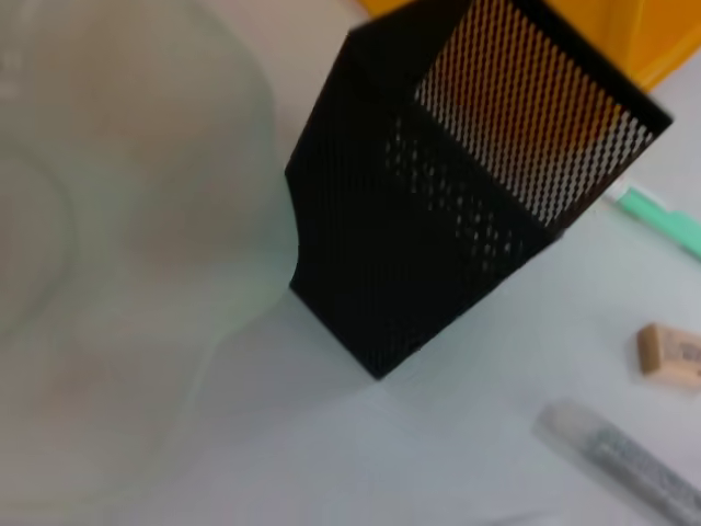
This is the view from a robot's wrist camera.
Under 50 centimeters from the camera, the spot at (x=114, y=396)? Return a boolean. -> true
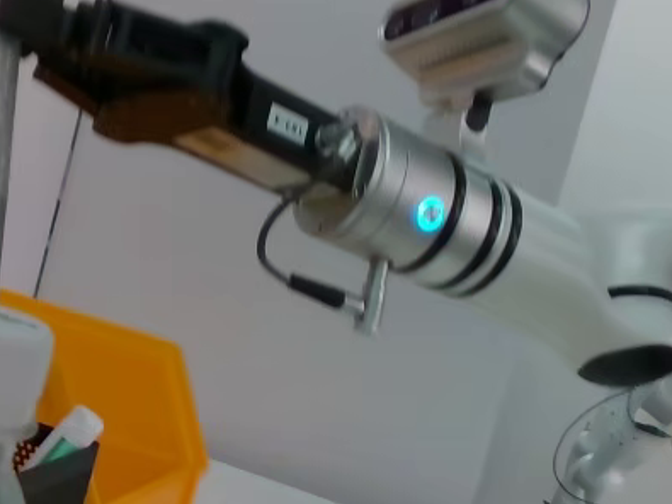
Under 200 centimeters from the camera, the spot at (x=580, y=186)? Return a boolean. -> false
